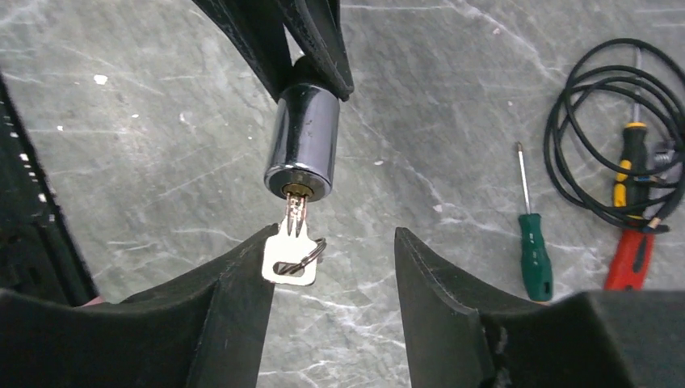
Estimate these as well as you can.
[request] I need the distance between the fingertips and the green-handled screwdriver near (535, 264).
A: 57.4 cm B: 120.6 cm C: 27.3 cm D: 253.2 cm
[reply] C
